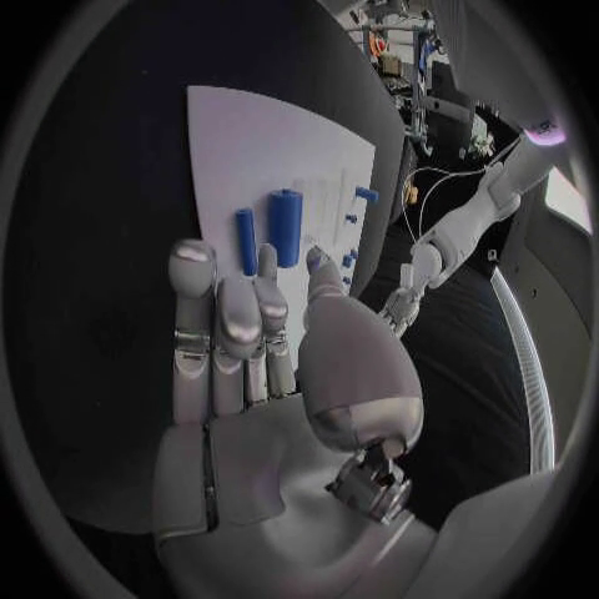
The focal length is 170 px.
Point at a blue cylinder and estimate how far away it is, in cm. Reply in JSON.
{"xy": [286, 205], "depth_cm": 13.3}
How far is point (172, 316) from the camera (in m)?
0.12
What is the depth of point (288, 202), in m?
0.13
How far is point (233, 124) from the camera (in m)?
0.10
